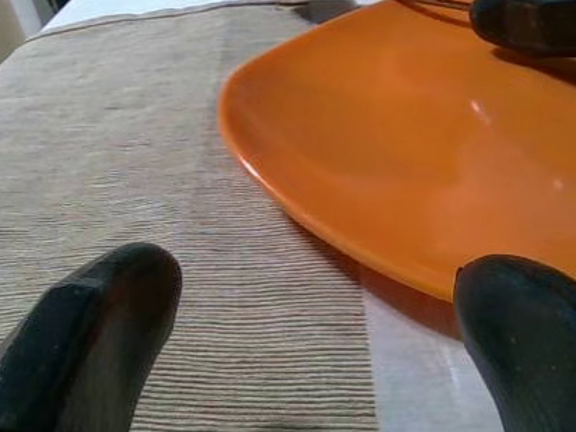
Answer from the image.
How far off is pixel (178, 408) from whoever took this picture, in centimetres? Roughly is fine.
12cm
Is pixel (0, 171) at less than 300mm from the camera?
yep
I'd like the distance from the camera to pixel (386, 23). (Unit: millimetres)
247mm
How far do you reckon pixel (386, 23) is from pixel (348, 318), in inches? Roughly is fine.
6in
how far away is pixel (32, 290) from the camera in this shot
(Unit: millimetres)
147mm
